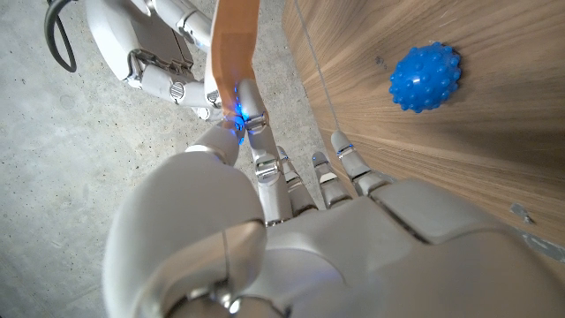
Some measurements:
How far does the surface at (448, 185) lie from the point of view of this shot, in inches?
Around 10.7 inches

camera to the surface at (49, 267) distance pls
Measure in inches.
Around 31.3 inches

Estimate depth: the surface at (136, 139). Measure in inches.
Around 29.5 inches

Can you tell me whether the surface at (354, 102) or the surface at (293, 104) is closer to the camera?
The surface at (354, 102)

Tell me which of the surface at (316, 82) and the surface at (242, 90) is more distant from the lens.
The surface at (316, 82)

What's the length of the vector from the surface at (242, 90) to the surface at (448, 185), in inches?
Around 11.9 inches

